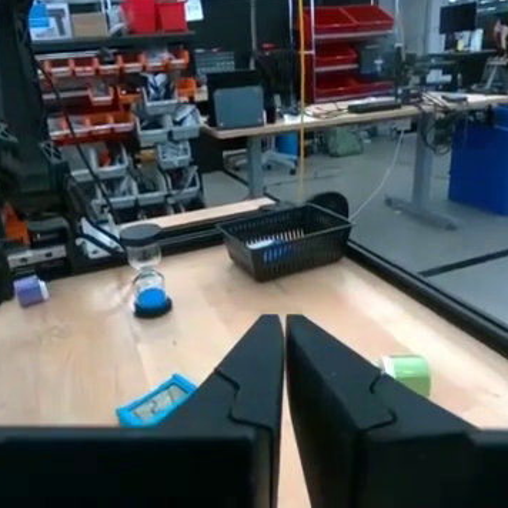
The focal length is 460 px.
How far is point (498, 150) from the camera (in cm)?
285.7
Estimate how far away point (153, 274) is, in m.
0.526
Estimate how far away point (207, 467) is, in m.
0.035
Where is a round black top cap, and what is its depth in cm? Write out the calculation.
Location: (140, 234)
Endpoints: (120, 234), (157, 234)
Span in pixels = 157 - 120 = 37 px
True span ≈ 4.1 cm
Distance = focal length × true span / span in pixels = 460 × 4.1 / 37 = 51.0 cm
